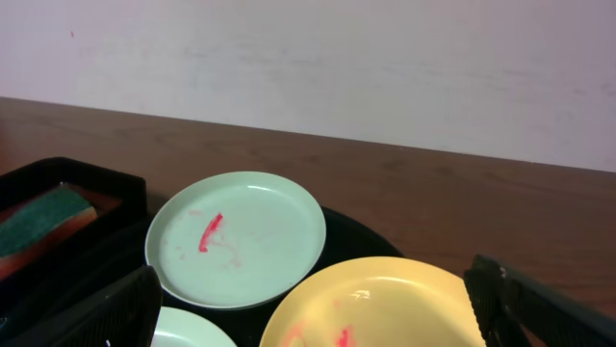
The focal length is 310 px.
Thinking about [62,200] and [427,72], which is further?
[427,72]

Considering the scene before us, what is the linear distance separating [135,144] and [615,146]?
849 mm

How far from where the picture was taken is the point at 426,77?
0.536 m

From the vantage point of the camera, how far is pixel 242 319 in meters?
0.270

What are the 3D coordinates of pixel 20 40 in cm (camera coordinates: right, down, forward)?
(-63.9, -29.6, 69.6)

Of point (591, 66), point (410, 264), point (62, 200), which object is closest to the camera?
point (410, 264)

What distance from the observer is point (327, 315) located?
0.272m

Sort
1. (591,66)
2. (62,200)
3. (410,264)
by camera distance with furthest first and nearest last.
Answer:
(591,66) → (62,200) → (410,264)

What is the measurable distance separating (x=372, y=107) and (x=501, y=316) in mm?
527

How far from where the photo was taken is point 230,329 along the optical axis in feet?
0.860

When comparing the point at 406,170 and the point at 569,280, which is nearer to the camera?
the point at 569,280

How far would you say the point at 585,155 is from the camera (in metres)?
0.547

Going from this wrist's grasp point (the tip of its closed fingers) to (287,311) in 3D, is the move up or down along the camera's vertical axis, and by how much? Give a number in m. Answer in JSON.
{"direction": "down", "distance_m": 0.083}

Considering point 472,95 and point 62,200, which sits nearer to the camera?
point 62,200

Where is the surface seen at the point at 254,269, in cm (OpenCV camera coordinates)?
(-5.1, 9.7, 31.1)

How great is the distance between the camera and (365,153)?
22.31 inches

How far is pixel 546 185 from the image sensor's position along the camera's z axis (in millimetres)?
493

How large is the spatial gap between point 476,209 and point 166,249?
0.398 m

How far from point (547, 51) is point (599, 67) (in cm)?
8.5

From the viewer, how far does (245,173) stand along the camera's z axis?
1.330ft

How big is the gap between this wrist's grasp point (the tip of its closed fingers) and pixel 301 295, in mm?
196

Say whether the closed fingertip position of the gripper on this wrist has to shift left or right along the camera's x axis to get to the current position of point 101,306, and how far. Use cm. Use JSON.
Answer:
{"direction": "left", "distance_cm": 4.6}

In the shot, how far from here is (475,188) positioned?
0.479 m

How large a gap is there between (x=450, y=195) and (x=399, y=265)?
211 millimetres

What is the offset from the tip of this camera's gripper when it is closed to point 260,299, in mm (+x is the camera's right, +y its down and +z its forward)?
(-41, 81, 189)

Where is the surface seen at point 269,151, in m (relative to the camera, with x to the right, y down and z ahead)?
(-0.065, -0.037, 0.562)

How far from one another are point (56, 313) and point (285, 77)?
0.475 metres
